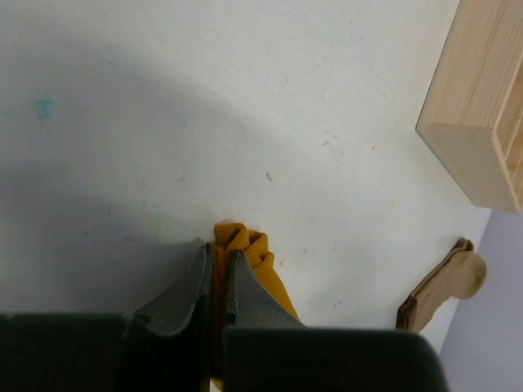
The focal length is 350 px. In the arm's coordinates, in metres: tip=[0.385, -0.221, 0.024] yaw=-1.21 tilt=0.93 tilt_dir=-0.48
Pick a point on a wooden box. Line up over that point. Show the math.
Wooden box: pixel (470, 121)
Going straight down, the gripper lands at: (207, 247)
Offset right in the picture ≈ 0.215 m
Offset up in the picture ≈ 0.052 m
Picture right, in the arm's axes = (cos(yaw), sin(yaw)) = (cos(-1.21), sin(-1.21)) = (0.353, -0.936)
Picture up, in the arm's axes = (-sin(yaw), cos(yaw)) = (0.936, 0.353)
Move = offset right × picture right + offset up × picture up = 0.215 × (0.353, -0.936) + 0.052 × (0.936, 0.353) = (0.125, -0.183) m
Goal = tip + move = (0.385, -0.221) + (0.125, -0.183) = (0.510, -0.404) m
Distance to move = √(0.125² + (-0.183)²) = 0.222 m
Lined up already (within 0.02 m)? 0.222 ≥ 0.02, so no
